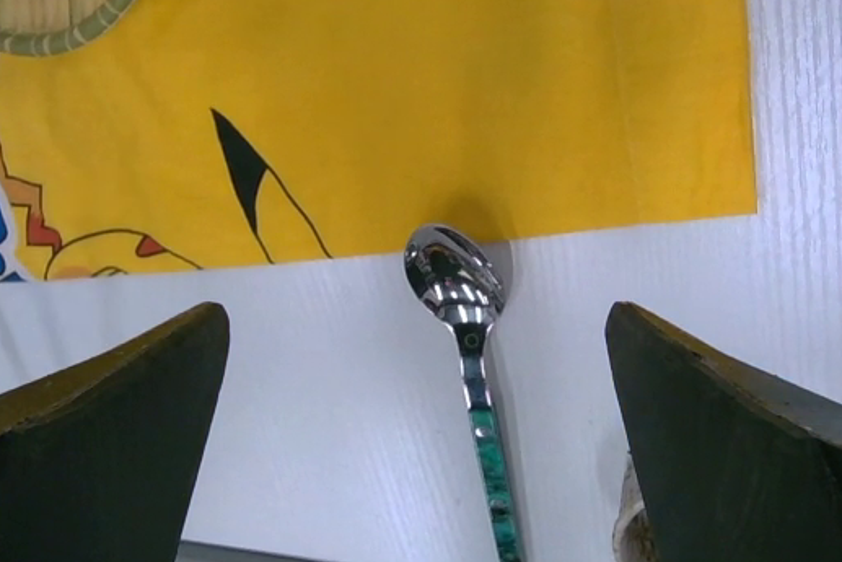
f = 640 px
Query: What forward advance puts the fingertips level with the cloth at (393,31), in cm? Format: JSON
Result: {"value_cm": 13.6}
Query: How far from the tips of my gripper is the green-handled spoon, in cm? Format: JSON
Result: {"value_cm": 11.0}
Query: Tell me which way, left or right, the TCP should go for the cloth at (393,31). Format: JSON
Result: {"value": "left"}
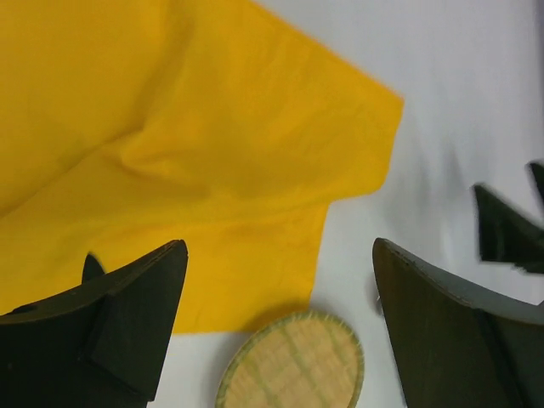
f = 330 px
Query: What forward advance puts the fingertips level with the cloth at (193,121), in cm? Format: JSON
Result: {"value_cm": 15.8}
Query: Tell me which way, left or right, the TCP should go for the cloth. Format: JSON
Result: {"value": "left"}
